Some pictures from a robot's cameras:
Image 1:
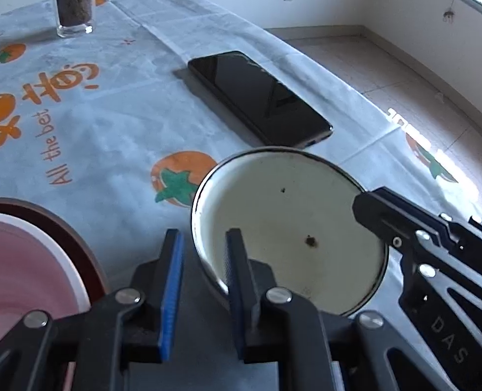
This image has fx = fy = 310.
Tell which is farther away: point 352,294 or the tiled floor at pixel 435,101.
tiled floor at pixel 435,101
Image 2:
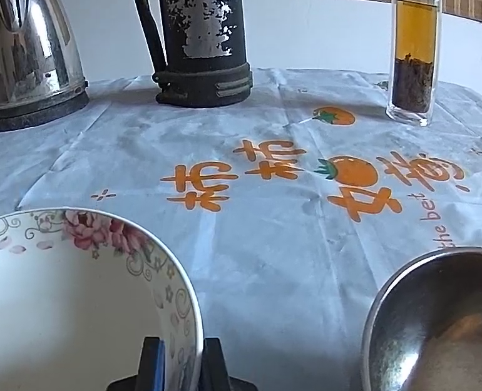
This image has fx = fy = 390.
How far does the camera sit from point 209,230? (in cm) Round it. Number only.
26
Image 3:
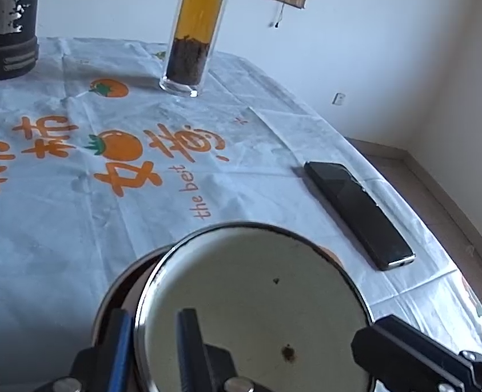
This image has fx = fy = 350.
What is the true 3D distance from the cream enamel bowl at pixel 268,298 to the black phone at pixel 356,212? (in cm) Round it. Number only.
25
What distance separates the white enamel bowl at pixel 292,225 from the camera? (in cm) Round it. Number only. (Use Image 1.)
18
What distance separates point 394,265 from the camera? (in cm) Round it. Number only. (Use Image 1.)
20
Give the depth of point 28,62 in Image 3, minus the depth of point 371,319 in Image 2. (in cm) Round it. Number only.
28
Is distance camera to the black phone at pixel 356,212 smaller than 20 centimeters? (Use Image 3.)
No
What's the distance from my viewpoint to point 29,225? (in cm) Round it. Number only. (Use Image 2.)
18
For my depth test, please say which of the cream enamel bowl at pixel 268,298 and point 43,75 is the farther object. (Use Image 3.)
point 43,75
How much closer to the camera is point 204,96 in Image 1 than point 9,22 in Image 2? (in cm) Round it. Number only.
14
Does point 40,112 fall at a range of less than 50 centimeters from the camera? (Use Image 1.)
Yes
